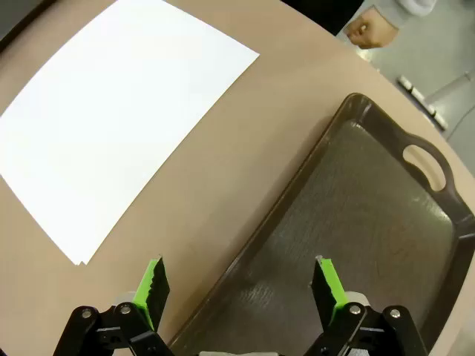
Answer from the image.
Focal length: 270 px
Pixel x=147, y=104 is 0 millimetres above the tabletop.
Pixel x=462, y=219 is 17 millimetres above the tabletop.
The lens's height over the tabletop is 252 millimetres.
